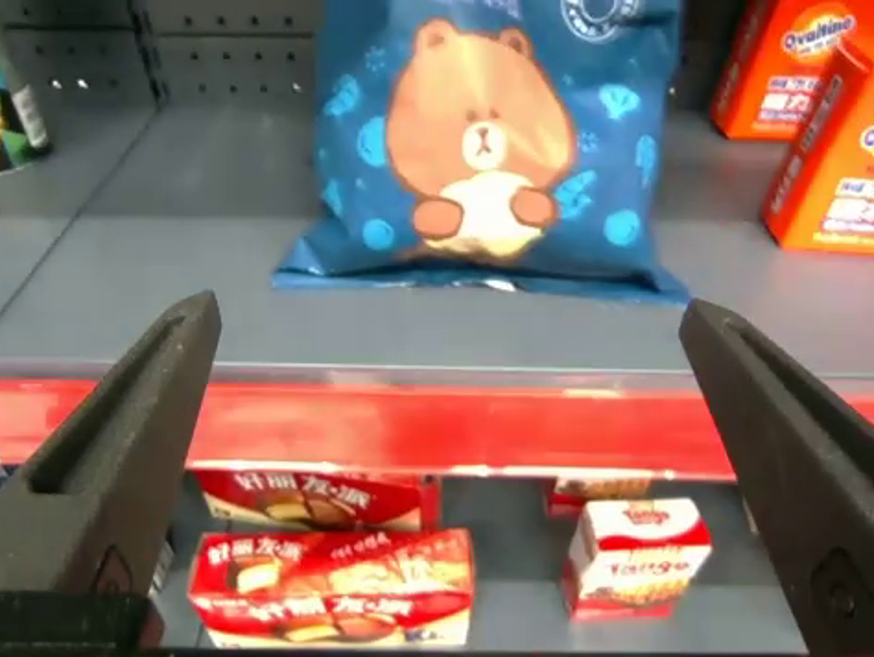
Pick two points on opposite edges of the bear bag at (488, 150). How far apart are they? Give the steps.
Real size ≈ 15.6 cm
Edge pixels: (316, 150), (659, 150)
Size in pixels = 659 - 316 = 343 px
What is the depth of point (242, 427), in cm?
26.9
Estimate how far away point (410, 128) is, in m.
0.256
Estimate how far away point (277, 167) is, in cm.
40.4
